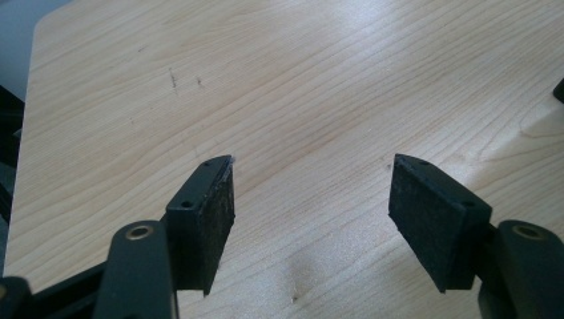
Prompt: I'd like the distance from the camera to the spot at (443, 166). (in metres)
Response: 0.153 m

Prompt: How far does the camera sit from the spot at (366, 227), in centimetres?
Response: 14.7 cm

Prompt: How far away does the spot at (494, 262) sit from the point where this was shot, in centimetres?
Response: 6.3 cm

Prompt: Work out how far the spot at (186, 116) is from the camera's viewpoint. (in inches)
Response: 8.8 in

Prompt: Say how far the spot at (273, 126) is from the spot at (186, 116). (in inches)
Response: 2.9 in

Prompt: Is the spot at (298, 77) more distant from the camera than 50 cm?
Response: no

